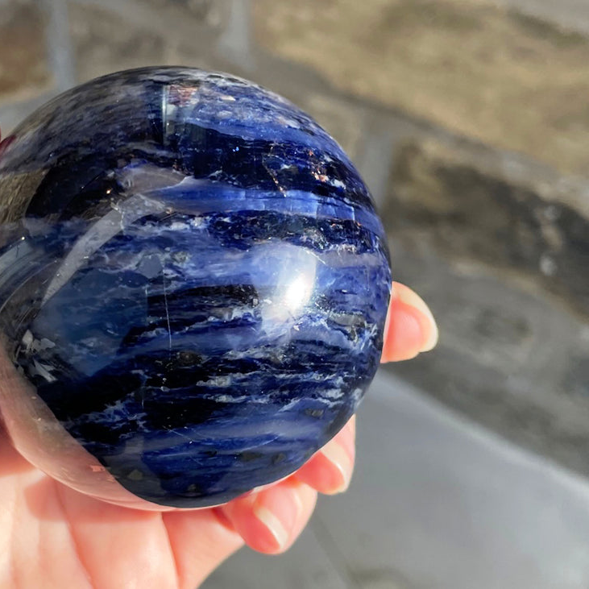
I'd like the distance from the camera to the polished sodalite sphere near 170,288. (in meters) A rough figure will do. It's about 0.20m away.
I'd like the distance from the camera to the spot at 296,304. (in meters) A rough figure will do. It's about 0.21m away.
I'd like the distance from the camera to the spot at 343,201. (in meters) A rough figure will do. It's about 0.22m away.
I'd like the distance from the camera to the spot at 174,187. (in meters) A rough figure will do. It's about 0.21m away.
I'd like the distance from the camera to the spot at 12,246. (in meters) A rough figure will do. It's about 0.21m away.
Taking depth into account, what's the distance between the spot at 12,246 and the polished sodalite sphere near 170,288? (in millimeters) Around 30mm, point to point.
